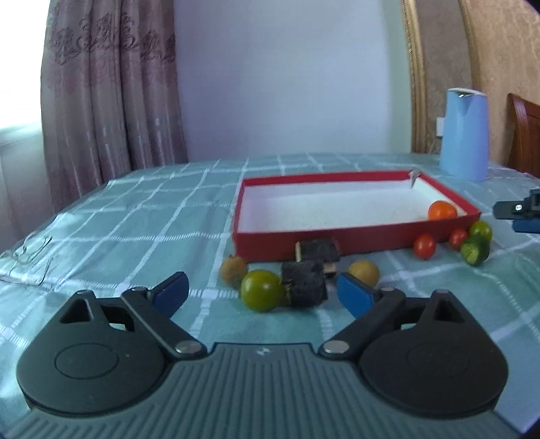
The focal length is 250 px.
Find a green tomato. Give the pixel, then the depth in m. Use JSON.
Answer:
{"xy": [261, 294], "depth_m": 0.168}

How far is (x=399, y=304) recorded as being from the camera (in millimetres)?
80

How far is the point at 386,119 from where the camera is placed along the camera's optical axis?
1.022 meters

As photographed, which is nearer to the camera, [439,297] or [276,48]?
[439,297]

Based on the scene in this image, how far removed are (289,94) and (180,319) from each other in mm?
1158

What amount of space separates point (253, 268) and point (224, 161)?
20.42 inches

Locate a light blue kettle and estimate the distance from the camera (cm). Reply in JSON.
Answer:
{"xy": [465, 133], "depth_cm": 43.3}

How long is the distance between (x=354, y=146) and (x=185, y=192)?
0.929 metres

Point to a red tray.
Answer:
[340,239]

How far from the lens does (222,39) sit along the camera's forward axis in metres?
1.059

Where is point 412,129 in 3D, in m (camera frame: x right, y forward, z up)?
(0.660, 0.928, 0.374)

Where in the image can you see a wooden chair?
(524, 131)

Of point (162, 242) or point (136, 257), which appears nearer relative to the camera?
point (136, 257)

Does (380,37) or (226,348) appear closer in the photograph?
(226,348)

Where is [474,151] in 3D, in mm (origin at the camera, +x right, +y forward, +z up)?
(508, 429, 152)

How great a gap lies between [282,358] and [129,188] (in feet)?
1.918

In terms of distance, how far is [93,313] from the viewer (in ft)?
0.228

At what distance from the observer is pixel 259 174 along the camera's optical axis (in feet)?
1.755

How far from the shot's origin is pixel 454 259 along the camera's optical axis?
20.5 cm

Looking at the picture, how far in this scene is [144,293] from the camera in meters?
0.096

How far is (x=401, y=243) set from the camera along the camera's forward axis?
0.762 ft
